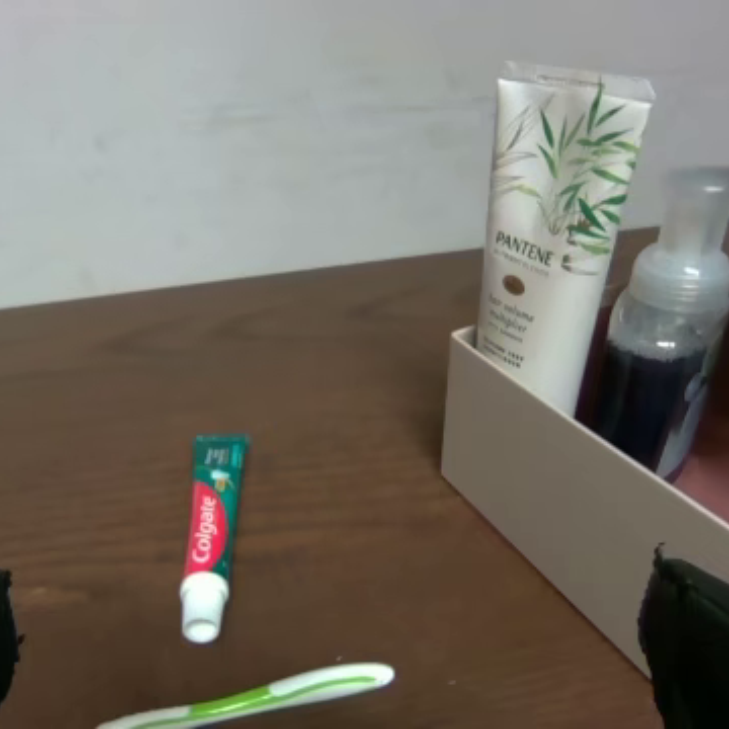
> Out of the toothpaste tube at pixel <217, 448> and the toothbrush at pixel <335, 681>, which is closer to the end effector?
toothbrush
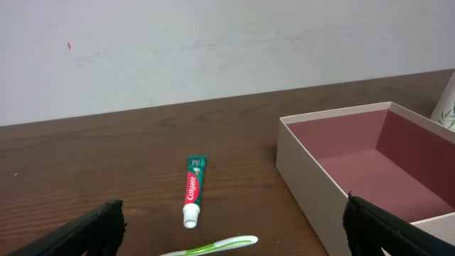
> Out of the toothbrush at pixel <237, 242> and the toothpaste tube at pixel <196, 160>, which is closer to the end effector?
toothbrush
